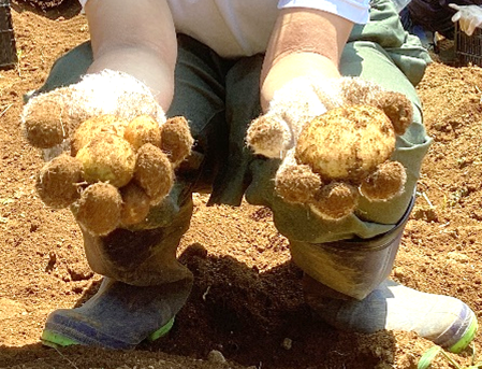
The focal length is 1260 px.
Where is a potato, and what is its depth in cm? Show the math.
Pixel: (347, 142)
Edge pixels: (295, 155), (394, 131)
Apparent size = √((394 - 295)² + (155 - 131)²) = 102 px
Actual size ≈ 9.5 cm
Depth = focal length × actual size / apparent size = 1260 × 9.5 / 102 = 117.4 cm
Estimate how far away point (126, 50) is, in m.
1.406
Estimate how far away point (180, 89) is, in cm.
162.1
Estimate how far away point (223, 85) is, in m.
1.708
